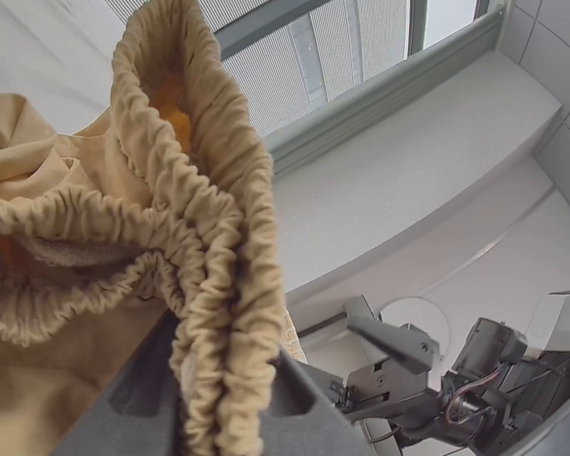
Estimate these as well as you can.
**Measure the straight-line distance from the surface at x=24, y=86 to the surface at x=278, y=79. Answer in meters. Use a full sentence.**
The distance of the surface at x=24, y=86 from the surface at x=278, y=79 is about 1.41 metres.

**nearer the camera? the surface at x=371, y=231 or the surface at x=243, y=63
Use a full sentence.**
Depth-wise, of the surface at x=371, y=231 and the surface at x=243, y=63, the nearer is the surface at x=243, y=63.

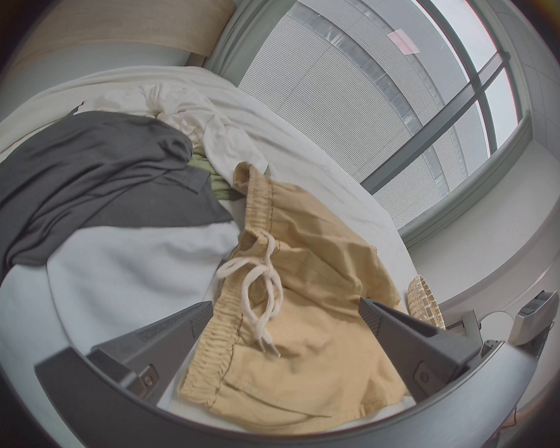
**Measure the straight-line distance from the surface at x=282, y=227 to the surface at x=181, y=261. Answer in meters. Use a full sentence.**
The distance of the surface at x=282, y=227 from the surface at x=181, y=261 is about 0.11 metres.

**nearer the camera? the surface at x=237, y=358 or the surface at x=282, y=227
Use a full sentence.**
Depth-wise, of the surface at x=237, y=358 and the surface at x=282, y=227, the nearer is the surface at x=237, y=358.

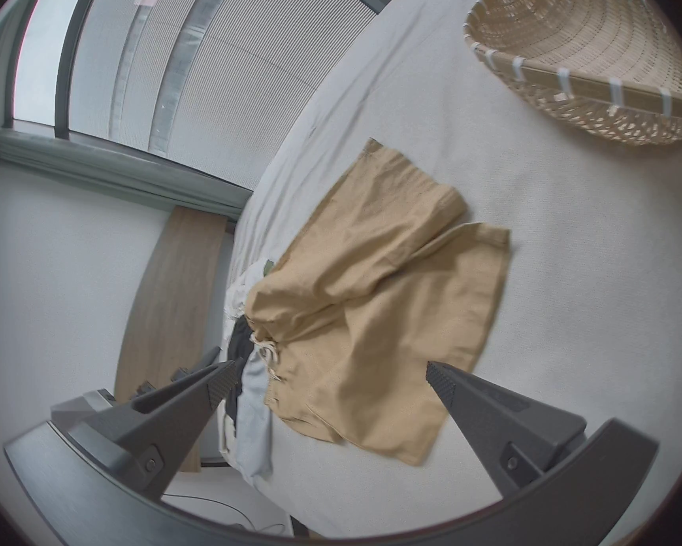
**Measure the straight-line distance from the surface at x=398, y=413 to the surface at x=504, y=145. Answer in meters. Use a full sentence.**
The distance of the surface at x=398, y=413 from the surface at x=504, y=145 is about 0.27 metres.

**nearer the camera? the surface at x=184, y=357 or the surface at x=504, y=145
Use a full sentence.**
Depth-wise, of the surface at x=184, y=357 and the surface at x=504, y=145, the nearer is the surface at x=504, y=145.

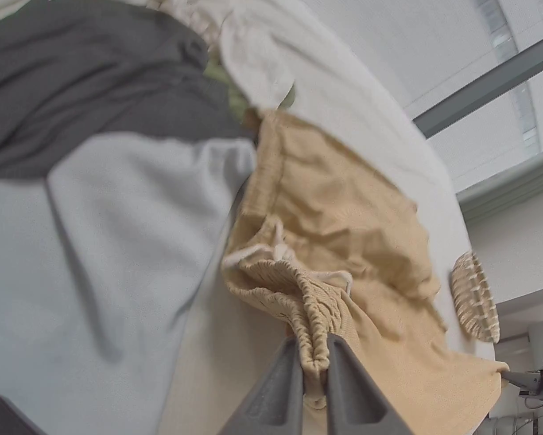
**Measure the straight-line distance from the surface at x=152, y=332 to the surface at x=320, y=206. Answer in meters. Use a full sentence.**
The distance of the surface at x=152, y=332 from the surface at x=320, y=206 is about 0.18 metres.

**nearer the camera? the surface at x=320, y=206 or the surface at x=174, y=300
Use a full sentence.**
Depth-wise, of the surface at x=320, y=206 and the surface at x=174, y=300, the nearer is the surface at x=174, y=300.

